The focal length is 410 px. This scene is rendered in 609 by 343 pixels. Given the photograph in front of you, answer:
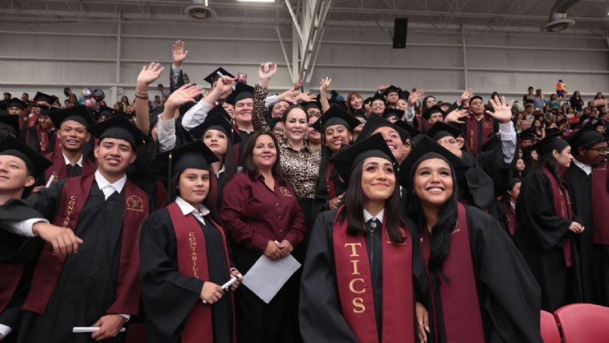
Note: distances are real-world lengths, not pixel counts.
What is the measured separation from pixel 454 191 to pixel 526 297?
2.16 ft

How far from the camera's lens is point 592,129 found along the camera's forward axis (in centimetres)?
462

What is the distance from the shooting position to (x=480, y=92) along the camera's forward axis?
658 inches

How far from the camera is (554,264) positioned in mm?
4445

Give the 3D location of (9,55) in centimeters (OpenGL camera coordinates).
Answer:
(-1056, 416, -1470)

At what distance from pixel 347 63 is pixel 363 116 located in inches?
439

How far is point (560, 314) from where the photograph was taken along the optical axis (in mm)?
2291

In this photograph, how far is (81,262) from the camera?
247 centimetres

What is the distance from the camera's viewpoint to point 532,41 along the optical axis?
17250mm

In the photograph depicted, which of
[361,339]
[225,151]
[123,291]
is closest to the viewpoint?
[361,339]

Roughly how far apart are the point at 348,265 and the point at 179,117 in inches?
115

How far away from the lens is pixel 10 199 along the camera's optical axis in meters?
2.29

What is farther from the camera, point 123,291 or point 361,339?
point 123,291

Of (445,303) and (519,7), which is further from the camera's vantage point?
(519,7)

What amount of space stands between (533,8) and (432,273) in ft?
58.0

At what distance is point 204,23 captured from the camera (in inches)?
615

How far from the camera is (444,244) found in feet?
7.33

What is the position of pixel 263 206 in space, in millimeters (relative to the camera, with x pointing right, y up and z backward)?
(-319, -266, -3176)

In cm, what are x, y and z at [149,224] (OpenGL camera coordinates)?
(-95, -33, -251)

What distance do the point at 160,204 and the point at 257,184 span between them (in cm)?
77

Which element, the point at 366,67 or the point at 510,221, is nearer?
the point at 510,221

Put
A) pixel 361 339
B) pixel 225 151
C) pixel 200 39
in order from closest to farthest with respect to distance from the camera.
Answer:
pixel 361 339 < pixel 225 151 < pixel 200 39

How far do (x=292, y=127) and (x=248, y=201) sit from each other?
103cm
